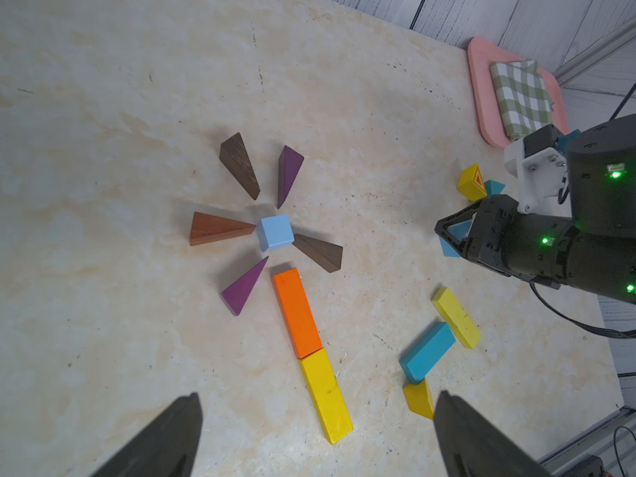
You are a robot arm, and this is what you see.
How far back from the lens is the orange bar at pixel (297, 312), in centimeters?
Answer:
About 28.4 centimeters.
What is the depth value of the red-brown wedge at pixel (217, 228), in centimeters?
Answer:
About 25.7 centimeters.
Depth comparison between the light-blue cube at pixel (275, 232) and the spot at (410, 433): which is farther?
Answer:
The spot at (410, 433).
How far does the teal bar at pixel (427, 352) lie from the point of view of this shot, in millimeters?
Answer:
About 343 millimeters.
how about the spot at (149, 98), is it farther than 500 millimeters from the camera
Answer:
No.
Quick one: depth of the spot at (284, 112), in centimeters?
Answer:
About 35.1 centimeters.
